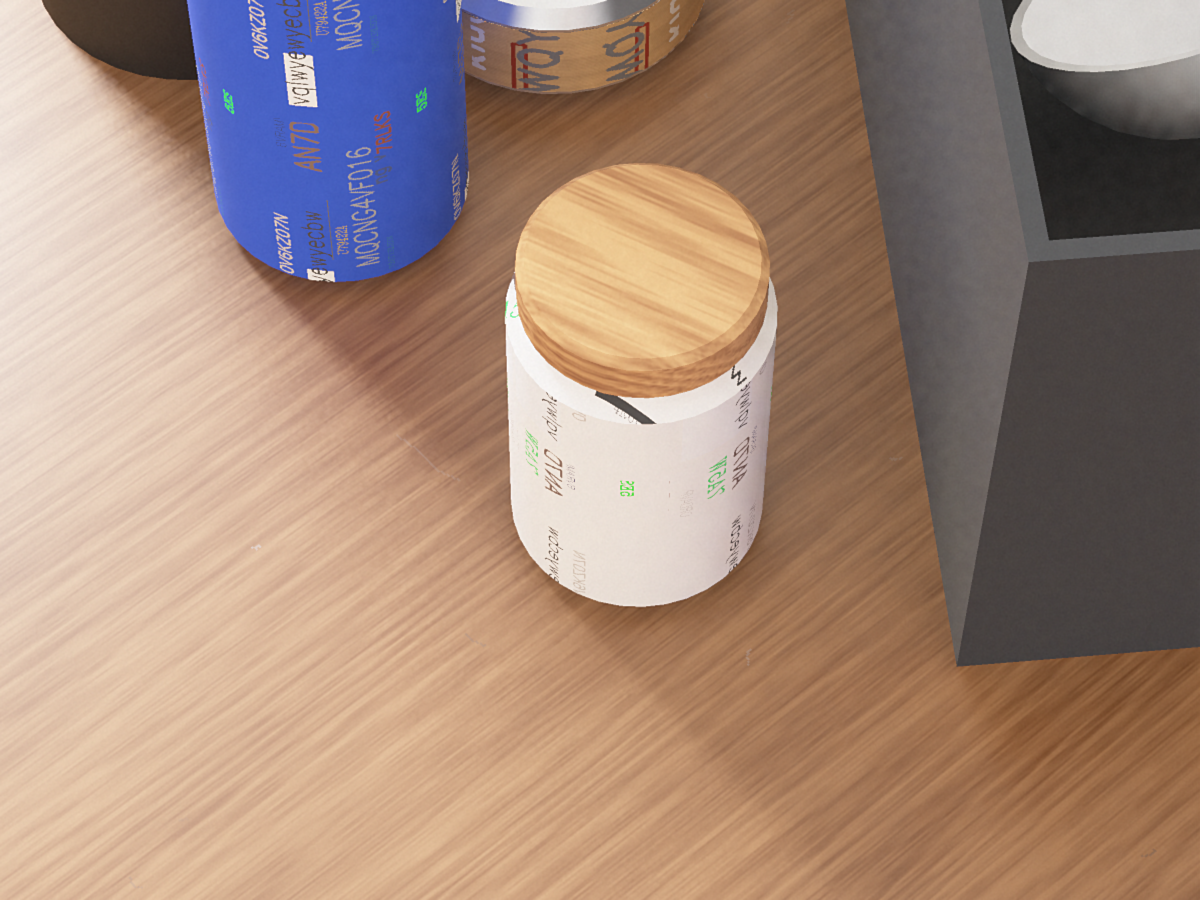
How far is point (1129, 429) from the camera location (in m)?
0.804

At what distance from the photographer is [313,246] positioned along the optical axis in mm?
930

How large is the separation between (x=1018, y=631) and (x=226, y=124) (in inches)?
9.11

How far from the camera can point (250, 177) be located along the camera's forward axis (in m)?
0.916

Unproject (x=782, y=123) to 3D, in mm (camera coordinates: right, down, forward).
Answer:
(49, -87, 978)

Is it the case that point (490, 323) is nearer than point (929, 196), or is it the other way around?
point (929, 196)

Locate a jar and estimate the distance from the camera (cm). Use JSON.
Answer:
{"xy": [639, 383], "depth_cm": 81.2}

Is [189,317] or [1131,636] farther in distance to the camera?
[189,317]

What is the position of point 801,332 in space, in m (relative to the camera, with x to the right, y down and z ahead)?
(0.052, -0.030, 0.942)

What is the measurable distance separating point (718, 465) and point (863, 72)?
0.170 m

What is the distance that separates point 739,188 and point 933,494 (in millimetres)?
111

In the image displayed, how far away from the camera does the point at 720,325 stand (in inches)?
31.98

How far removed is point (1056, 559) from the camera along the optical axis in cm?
85.0

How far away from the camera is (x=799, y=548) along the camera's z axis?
90.7cm

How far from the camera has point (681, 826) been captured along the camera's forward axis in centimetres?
86.6

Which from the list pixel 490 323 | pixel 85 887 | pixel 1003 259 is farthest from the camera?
pixel 490 323

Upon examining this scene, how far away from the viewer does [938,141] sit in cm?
85.4
